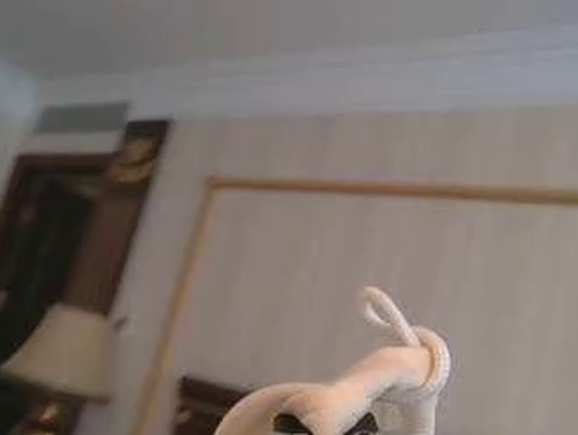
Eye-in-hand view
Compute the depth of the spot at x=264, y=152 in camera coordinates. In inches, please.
Around 110.0 in.
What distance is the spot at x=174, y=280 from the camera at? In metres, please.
Around 2.811 m.
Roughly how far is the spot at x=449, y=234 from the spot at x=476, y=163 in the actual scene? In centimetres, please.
Around 24.8 cm.
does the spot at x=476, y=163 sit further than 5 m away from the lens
No.
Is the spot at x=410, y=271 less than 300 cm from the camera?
Yes.
